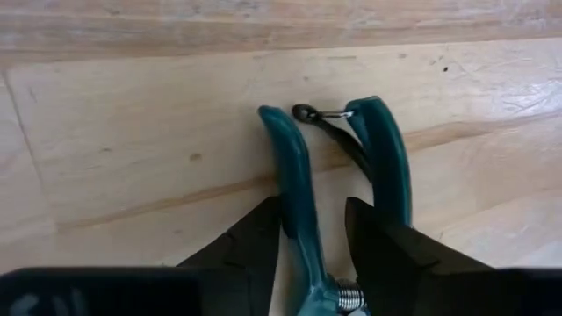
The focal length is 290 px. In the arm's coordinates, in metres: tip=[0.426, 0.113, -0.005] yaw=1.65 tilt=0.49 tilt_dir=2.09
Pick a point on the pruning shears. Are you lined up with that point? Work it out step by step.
Pruning shears: pixel (298, 176)
Spot straight below the gripper: (309, 208)
Error right in the picture ≈ -0.015 m
Error up in the picture ≈ 0.016 m
Picture right, in the arm's axes = (cos(yaw), sin(yaw)) = (cos(1.65), sin(1.65)) = (-0.079, 0.997)
Picture up, in the arm's axes = (-sin(yaw), cos(yaw)) = (-0.997, -0.079)
Move = error right · picture right + error up · picture up = -0.015 · (-0.079, 0.997) + 0.016 · (-0.997, -0.079) = (-0.015, -0.016) m
Goal = tip + move = (0.426, 0.113) + (-0.015, -0.016) = (0.411, 0.097) m
Length of the move = √((-0.015)² + (-0.016)²) = 0.022 m
Lined up (within 0.02 m)? 0.022 ≥ 0.02, so no
